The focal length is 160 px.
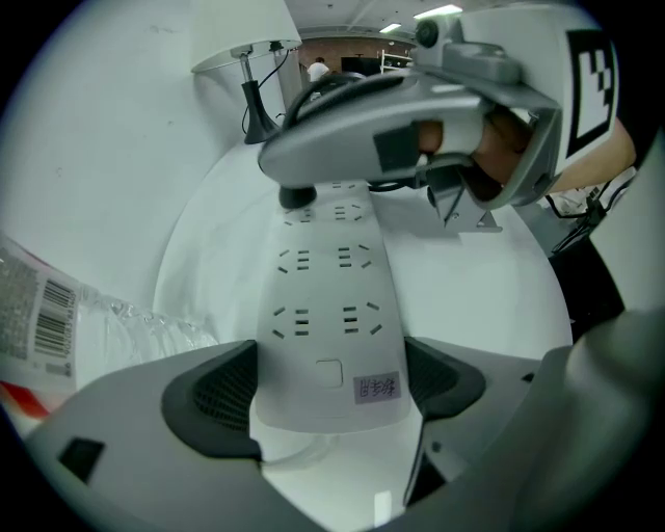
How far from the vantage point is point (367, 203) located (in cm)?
12.9

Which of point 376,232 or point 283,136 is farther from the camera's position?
point 376,232

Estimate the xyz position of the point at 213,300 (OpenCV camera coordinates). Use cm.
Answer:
(-11.2, 3.2, 12.5)

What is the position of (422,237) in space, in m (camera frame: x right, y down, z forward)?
(0.090, -0.030, 0.144)

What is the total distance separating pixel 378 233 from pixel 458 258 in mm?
91

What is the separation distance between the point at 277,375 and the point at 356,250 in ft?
0.33

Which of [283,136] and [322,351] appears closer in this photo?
[283,136]

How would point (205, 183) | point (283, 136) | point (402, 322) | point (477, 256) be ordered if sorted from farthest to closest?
point (205, 183) > point (477, 256) > point (402, 322) > point (283, 136)

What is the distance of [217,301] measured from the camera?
12.5cm

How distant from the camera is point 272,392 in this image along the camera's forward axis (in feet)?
0.26

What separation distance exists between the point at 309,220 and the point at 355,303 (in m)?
0.07

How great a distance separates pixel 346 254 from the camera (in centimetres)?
11.4

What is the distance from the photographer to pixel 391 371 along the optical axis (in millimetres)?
83

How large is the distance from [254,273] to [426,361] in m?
0.15

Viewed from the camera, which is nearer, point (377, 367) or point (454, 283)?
point (377, 367)

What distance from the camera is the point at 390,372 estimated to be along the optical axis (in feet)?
0.27

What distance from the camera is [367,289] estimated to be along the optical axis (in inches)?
4.16

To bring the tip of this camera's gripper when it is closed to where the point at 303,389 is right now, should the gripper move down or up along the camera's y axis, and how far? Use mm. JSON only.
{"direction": "down", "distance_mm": 20}

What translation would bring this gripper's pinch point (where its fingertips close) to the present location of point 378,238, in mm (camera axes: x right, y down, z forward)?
(28, -76, 9)

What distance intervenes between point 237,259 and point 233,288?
0.03 meters

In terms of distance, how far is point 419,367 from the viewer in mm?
74

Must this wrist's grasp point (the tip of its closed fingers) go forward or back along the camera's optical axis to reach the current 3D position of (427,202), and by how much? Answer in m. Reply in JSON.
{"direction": "forward", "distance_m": 0.056}

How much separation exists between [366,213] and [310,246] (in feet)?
0.18

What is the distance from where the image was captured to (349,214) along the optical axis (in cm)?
12.4

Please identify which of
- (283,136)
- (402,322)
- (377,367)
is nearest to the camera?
(283,136)

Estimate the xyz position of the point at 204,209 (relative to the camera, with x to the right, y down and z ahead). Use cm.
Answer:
(-18.9, -8.6, 18.5)

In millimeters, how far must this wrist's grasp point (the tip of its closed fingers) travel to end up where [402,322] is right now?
47
